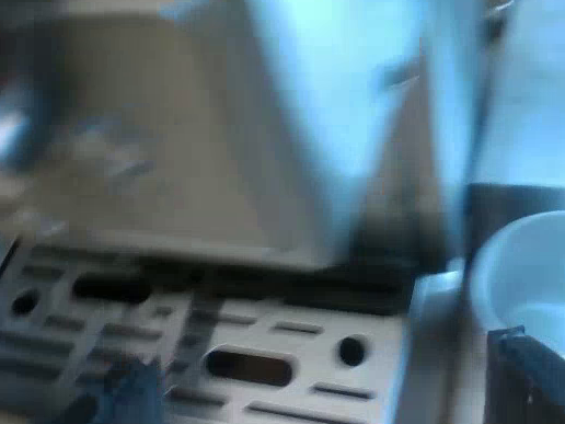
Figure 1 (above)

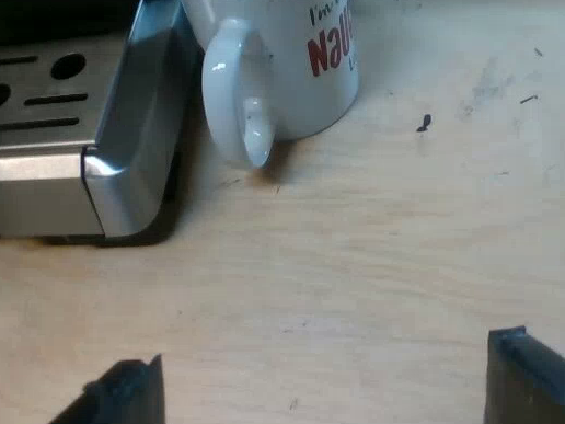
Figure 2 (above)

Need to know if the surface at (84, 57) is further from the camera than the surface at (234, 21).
Yes.

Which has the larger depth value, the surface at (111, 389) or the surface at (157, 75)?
The surface at (157, 75).

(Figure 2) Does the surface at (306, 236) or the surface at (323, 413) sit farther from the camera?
The surface at (306, 236).

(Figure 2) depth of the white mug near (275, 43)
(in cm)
31.4 centimetres.

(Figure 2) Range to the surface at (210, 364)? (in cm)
29.9 centimetres.

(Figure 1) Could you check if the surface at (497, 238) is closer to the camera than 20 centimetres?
No.

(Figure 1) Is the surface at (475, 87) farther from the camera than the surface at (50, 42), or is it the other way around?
The surface at (475, 87).

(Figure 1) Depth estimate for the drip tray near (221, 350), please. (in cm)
38.3 centimetres.

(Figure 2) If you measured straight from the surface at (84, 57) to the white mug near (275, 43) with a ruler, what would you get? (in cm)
10.6 centimetres.

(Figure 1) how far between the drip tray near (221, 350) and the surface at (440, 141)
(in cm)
17.2 centimetres.

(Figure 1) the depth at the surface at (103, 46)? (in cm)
14.3 centimetres.

